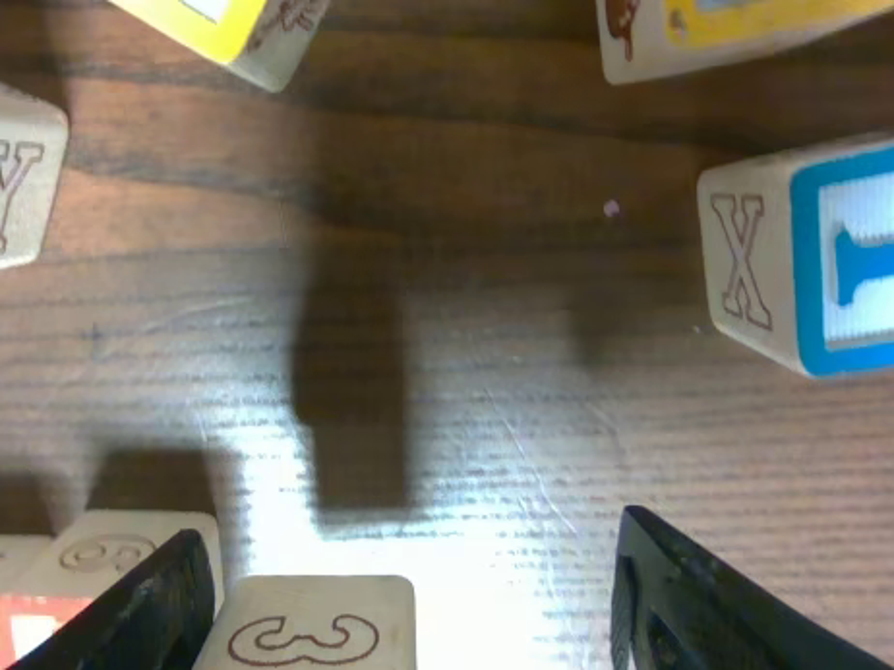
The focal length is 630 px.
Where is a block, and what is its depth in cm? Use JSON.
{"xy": [860, 235], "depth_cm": 8.3}
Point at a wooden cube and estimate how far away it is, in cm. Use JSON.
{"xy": [666, 37], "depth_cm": 8.0}
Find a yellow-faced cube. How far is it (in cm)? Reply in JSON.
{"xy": [250, 35], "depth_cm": 8.3}
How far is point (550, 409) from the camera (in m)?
0.12
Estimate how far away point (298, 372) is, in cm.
12.4
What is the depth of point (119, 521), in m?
0.13
